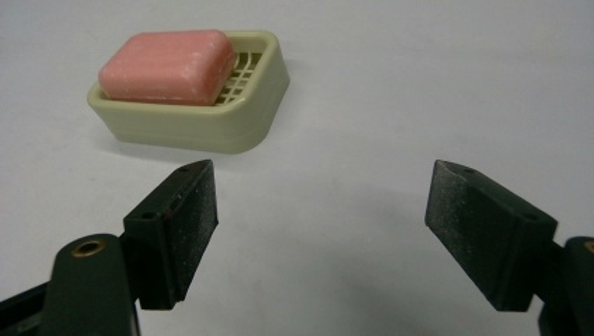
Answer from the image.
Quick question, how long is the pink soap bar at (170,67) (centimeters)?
~8.1 cm
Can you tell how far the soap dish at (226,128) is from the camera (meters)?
~0.174 m
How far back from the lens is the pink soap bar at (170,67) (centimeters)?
~18.0 cm
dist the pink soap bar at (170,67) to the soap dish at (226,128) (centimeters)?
~5.1 cm
